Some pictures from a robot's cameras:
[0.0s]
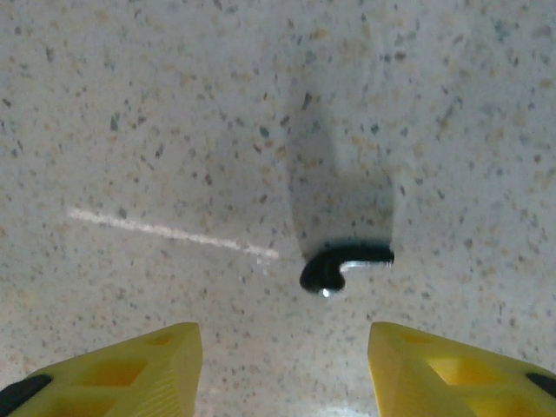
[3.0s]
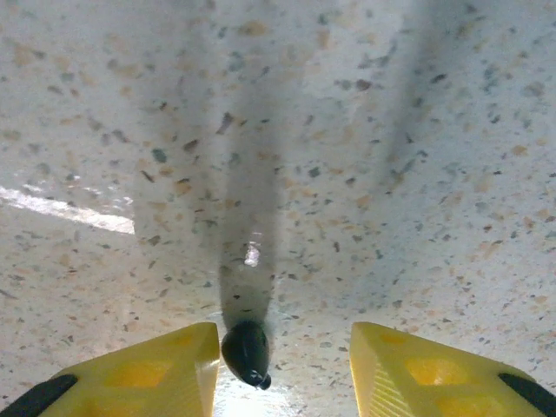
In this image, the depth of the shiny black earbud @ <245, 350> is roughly 90 mm.
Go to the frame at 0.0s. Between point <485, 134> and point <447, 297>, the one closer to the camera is point <485, 134>.
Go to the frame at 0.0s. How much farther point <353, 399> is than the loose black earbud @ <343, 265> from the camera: 33 mm.
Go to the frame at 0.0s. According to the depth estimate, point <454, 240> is 114 mm from the camera.
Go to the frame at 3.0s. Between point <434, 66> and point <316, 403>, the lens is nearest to point <434, 66>.
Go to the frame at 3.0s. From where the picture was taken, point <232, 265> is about 88 mm away.
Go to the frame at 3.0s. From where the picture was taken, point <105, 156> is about 70 mm away.
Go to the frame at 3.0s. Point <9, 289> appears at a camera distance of 87 mm.
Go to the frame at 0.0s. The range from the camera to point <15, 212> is 124 mm.
